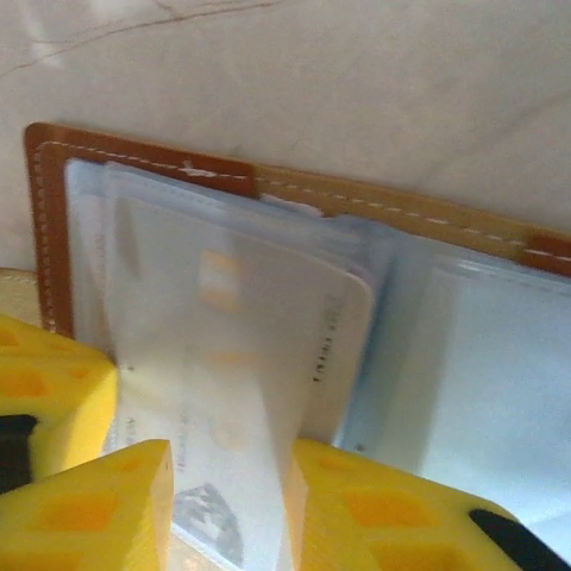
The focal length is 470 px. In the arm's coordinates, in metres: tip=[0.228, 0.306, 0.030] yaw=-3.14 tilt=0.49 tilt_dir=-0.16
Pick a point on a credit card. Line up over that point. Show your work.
Credit card: at (327, 321)
Where the gripper would land: (244, 438)
Gap right in the picture ≈ 0.015 m
Gap up in the picture ≈ 0.031 m
Picture right, in the arm's axes = (cos(yaw), sin(yaw)) = (cos(-3.14), sin(-3.14)) = (-1.000, -0.002)
Picture up, in the arm's axes = (-sin(yaw), cos(yaw)) = (0.002, -1.000)
Move = gap right × picture right + gap up × picture up = 0.015 × (-1.000, -0.002) + 0.031 × (0.002, -1.000) = (-0.015, -0.031) m
Target = tip + move = (0.228, 0.306) + (-0.015, -0.031) = (0.213, 0.275) m
Distance to move = √((-0.015)² + (-0.031)²) = 0.034 m
Lined up before the move (within 0.02 m)? 0.034 ≥ 0.02, so no
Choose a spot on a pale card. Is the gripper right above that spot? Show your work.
Pale card: at (321, 345)
Where the gripper would land: (244, 438)
Gap right in the picture ≈ 0.015 m
Gap up in the picture ≈ 0.027 m
Picture right, in the arm's axes = (cos(yaw), sin(yaw)) = (cos(-3.14), sin(-3.14)) = (-1.000, -0.002)
Picture up, in the arm's axes = (-sin(yaw), cos(yaw)) = (0.002, -1.000)
Move = gap right × picture right + gap up × picture up = 0.015 × (-1.000, -0.002) + 0.027 × (0.002, -1.000) = (-0.015, -0.027) m
Target = tip + move = (0.228, 0.306) + (-0.015, -0.027) = (0.213, 0.279) m
Distance to move = √((-0.015)² + (-0.027)²) = 0.031 m
Lined up (within 0.02 m)? 0.031 ≥ 0.02, so no
